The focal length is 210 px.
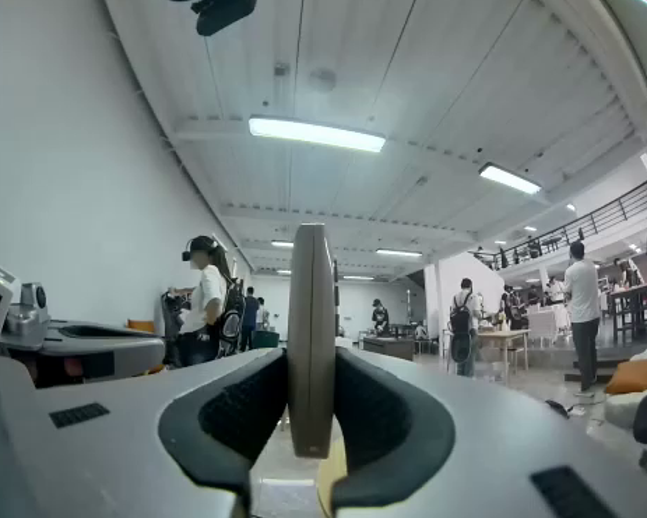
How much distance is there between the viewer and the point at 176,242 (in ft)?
8.25

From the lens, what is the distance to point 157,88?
1.31m

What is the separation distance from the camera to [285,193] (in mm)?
3362

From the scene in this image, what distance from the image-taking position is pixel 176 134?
5.907 ft

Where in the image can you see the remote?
(310, 305)

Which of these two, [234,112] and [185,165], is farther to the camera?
[185,165]

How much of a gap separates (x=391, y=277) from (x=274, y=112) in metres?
4.88

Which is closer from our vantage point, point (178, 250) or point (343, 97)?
point (343, 97)

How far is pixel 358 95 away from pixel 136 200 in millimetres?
2444

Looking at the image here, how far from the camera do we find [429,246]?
5.08m

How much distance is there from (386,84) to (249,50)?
123.7cm

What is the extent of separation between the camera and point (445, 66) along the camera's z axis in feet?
4.20

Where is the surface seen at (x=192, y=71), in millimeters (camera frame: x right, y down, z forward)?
(-1196, -1724, 1323)

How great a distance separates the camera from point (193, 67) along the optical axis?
128.8cm

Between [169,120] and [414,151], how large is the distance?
109.73 inches

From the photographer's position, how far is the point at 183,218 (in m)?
2.64

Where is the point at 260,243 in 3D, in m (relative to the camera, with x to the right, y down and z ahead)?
(-1.549, -0.371, 5.067)

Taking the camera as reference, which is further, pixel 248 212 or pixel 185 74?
pixel 248 212
